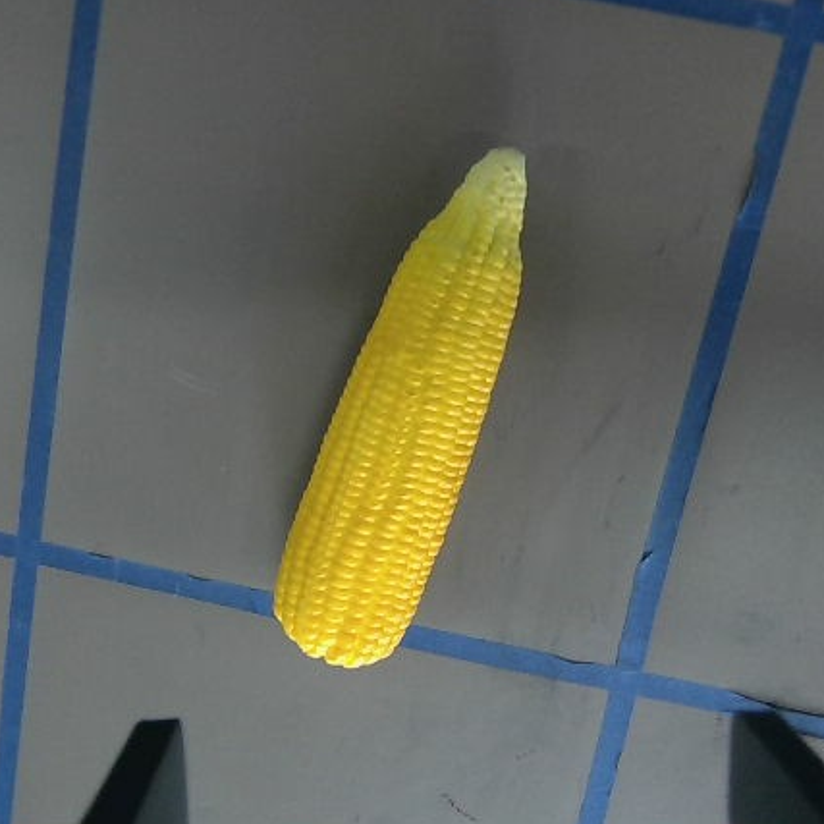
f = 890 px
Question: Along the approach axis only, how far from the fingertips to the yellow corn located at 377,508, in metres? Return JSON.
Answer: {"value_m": 0.132}

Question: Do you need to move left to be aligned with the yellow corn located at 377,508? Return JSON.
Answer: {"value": true}

